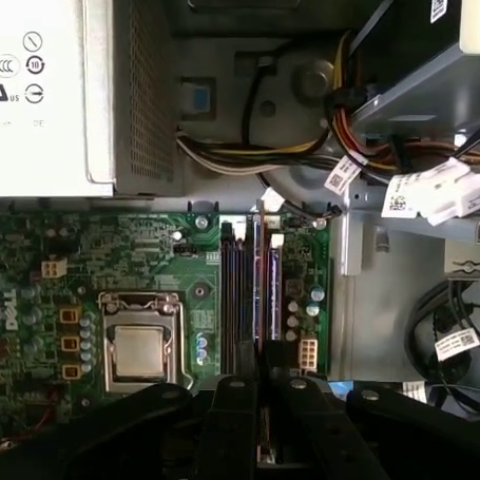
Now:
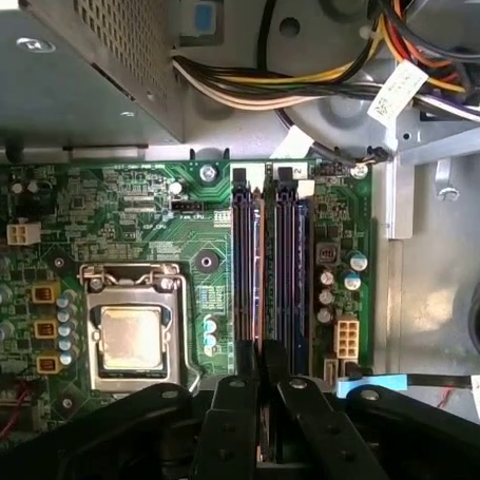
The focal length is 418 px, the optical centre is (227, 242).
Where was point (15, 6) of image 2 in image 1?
[112, 196]
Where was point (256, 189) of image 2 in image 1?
[240, 238]
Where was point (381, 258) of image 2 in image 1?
[337, 289]
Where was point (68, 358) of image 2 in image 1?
[88, 366]
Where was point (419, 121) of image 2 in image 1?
[366, 186]
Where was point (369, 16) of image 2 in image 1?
[327, 111]
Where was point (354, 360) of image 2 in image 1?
[314, 369]
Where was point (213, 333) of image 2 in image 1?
[204, 348]
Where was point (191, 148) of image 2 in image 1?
[188, 200]
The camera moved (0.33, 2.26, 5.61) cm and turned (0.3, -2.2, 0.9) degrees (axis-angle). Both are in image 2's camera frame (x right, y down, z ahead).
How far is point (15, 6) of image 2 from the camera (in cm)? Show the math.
In image 1: (112, 196)
Lens distortion: small
Without the rotation = (112, 196) rotated by (-0.3, 2.2, -0.9) degrees = (128, 200)
Shift in y = 200 − 6 = 194 px
Pixels from centre = 200 − 242 = -42 px
Depth = (focal length × move down − pixels from centre × move ahead) ÷ shift = (418 × 2.26 − (-42) × 5.61) ÷ 194 = (944.68 − (-235.62)) ÷ 194 = 1180.3 ÷ 194 = 6.1 cm
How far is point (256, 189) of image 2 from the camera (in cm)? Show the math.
In image 1: (240, 238)
Lens distortion: small
Without the rotation = (240, 238) rotated by (-0.3, 2.2, -0.9) degrees = (256, 240)
Shift in y = 240 − 189 = 51 px
Pixels from centre = 240 − 242 = -2 px
Depth = (focal length × move down − pixels from centre × move ahead) ÷ shift = (418 × 2.26 − (-2) × 5.61) ÷ 51 = (944.68 − (-11.22)) ÷ 51 = 955.9 ÷ 51 = 18.7 cm
